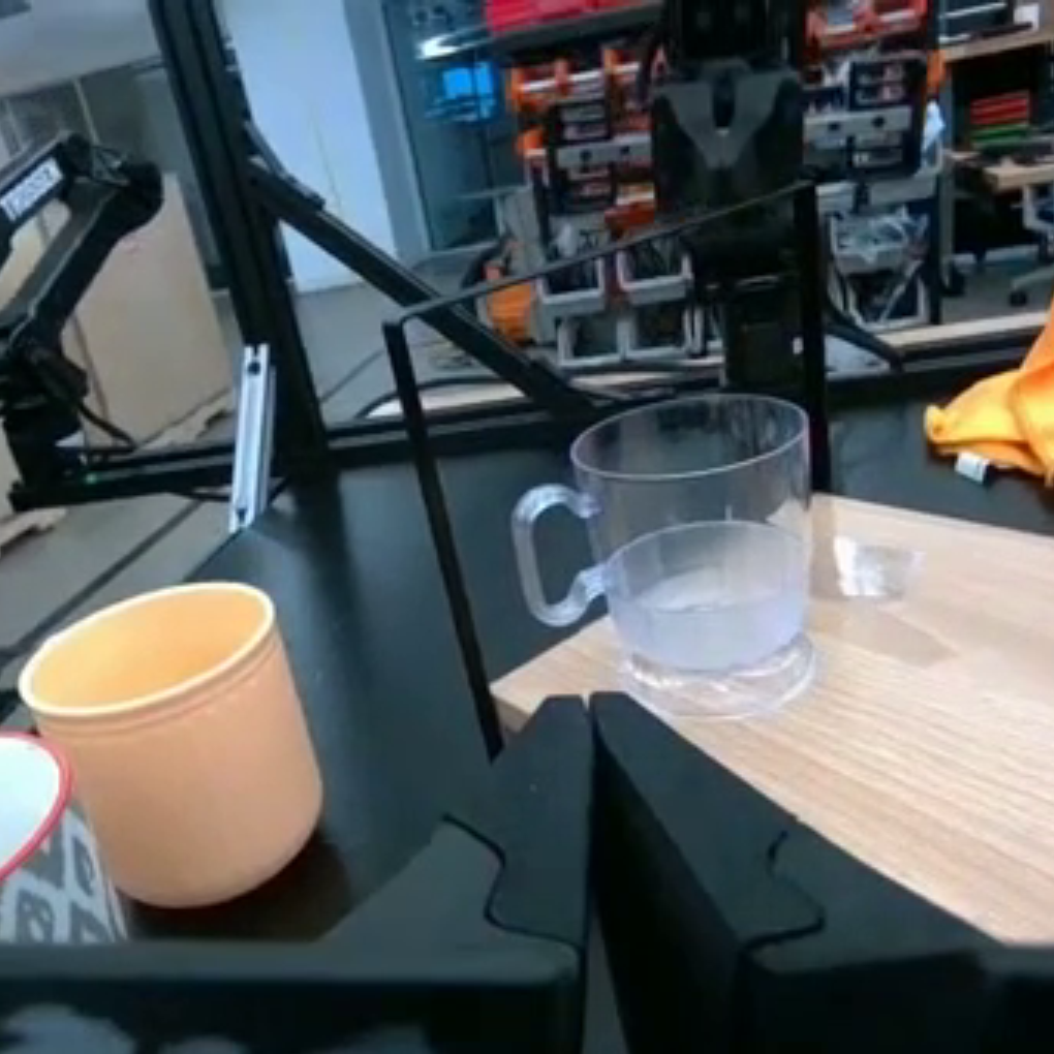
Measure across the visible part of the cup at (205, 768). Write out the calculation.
Real size ~ 11.5 cm
Edges: (122, 601), (262, 881)
Size in the image = sqrt((262 - 122)**2 + (881 - 601)**2) = 313 px
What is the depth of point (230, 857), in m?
0.335
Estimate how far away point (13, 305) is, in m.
0.811
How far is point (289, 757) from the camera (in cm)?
35.1
